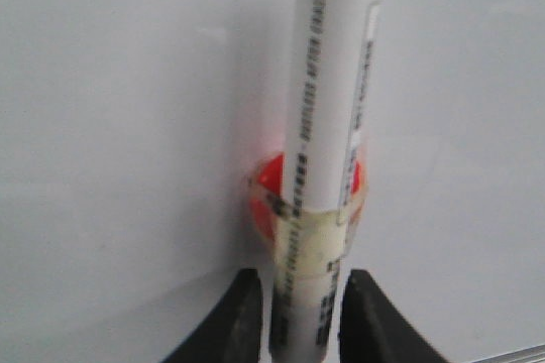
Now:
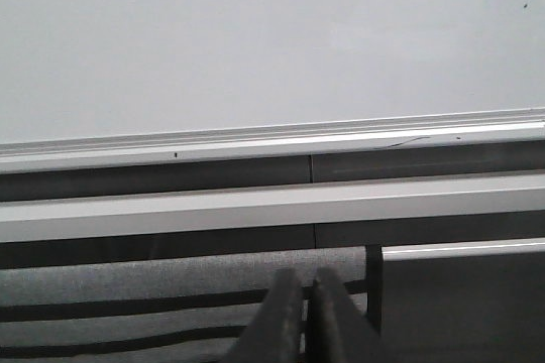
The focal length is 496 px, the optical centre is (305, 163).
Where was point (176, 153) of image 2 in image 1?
out of view
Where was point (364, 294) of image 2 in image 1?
out of view
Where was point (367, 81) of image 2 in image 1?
out of view
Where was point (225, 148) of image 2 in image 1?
out of view
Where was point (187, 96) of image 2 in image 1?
out of view
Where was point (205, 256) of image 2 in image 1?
out of view
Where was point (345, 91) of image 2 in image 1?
out of view
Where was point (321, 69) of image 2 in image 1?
out of view
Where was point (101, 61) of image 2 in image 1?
out of view
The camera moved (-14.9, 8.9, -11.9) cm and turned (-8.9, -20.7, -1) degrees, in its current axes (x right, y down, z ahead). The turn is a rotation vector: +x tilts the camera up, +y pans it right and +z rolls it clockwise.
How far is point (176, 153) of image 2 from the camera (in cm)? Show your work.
Match in image 1: out of view, so can't triangulate
Estimated depth ~ 29.0 cm
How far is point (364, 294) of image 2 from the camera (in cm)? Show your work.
Match in image 1: out of view, so can't triangulate
Estimated depth ~ 36.3 cm
